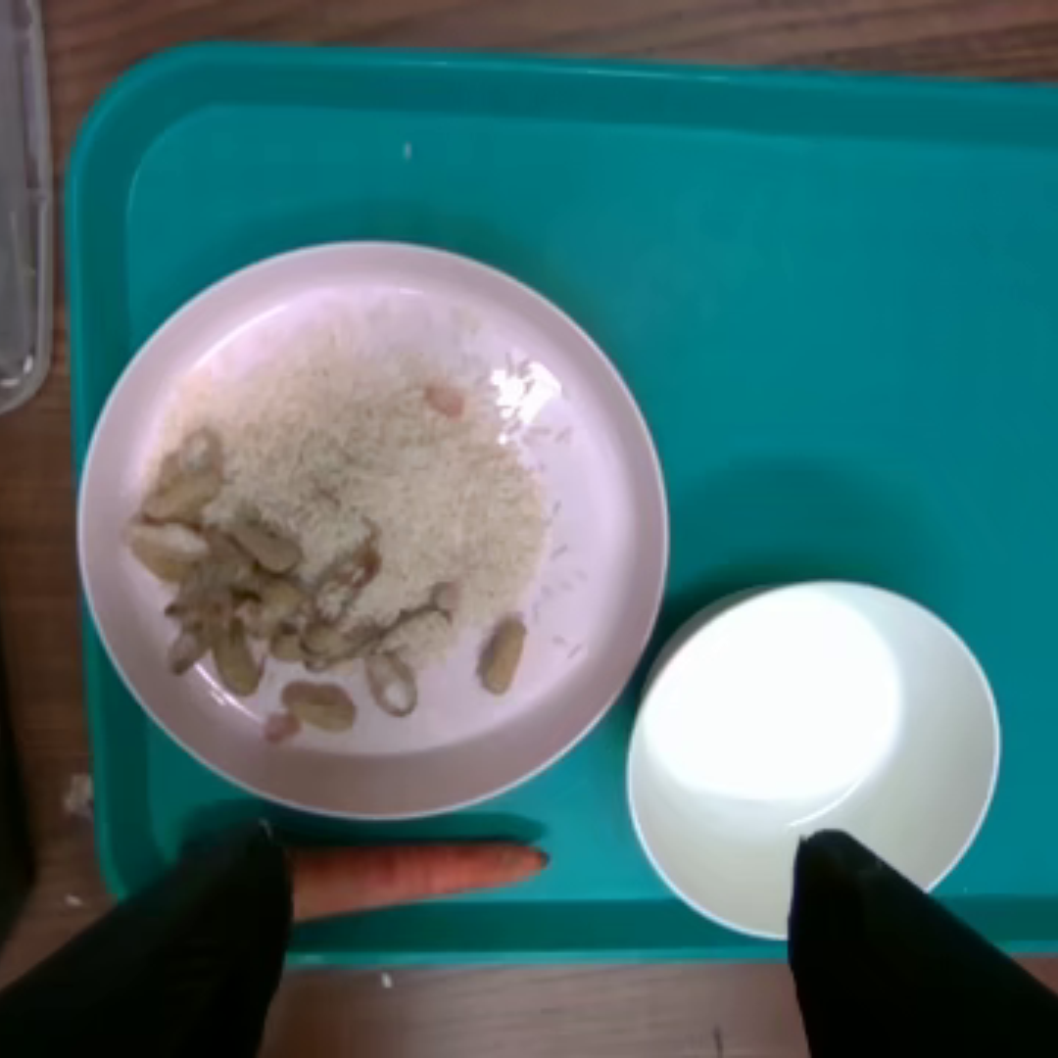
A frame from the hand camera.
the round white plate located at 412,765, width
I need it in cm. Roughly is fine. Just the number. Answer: 19
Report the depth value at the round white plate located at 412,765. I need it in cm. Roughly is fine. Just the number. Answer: 33
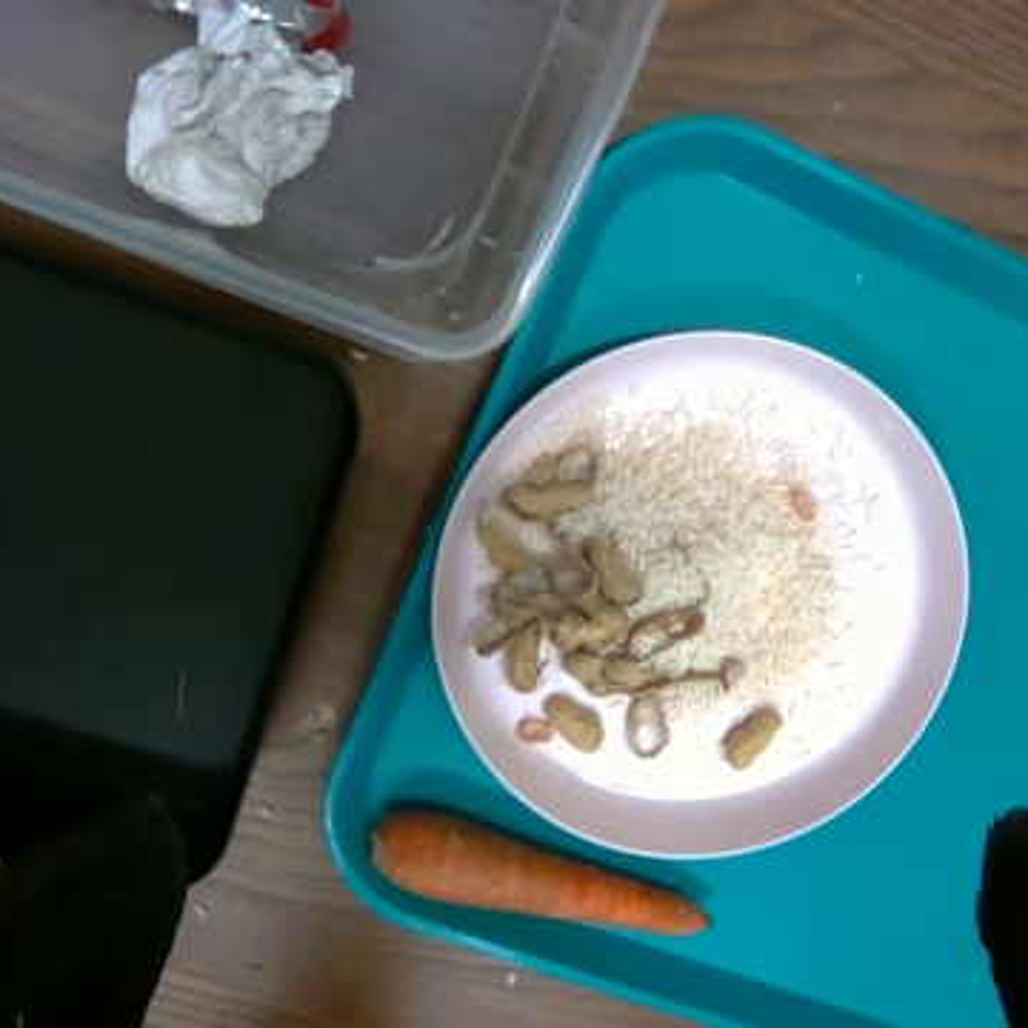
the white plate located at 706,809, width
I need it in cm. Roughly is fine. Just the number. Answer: 18
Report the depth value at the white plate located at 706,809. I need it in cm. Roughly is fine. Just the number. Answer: 34
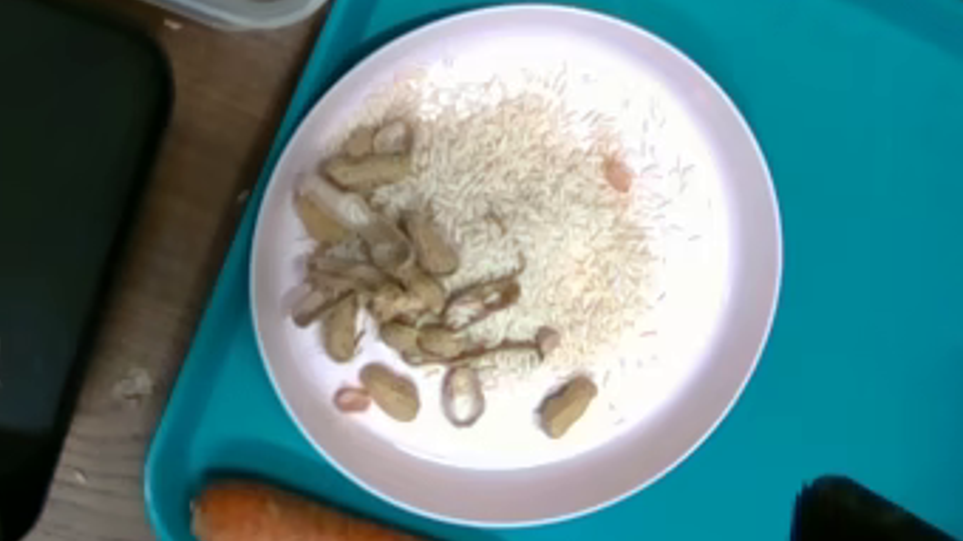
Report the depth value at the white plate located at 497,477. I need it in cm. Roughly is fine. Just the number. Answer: 34
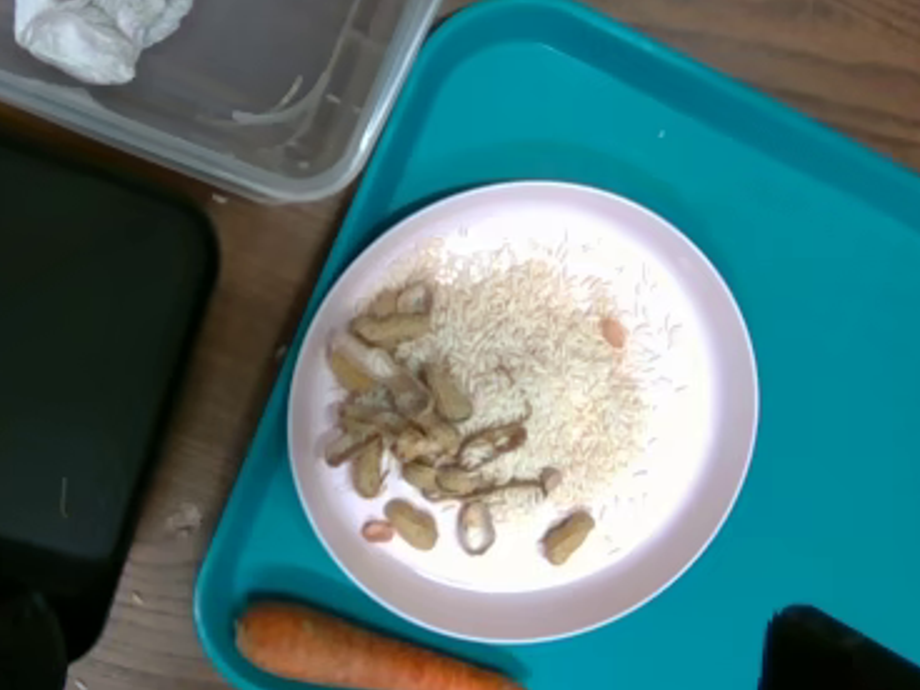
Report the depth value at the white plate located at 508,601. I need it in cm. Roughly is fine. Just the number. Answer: 34
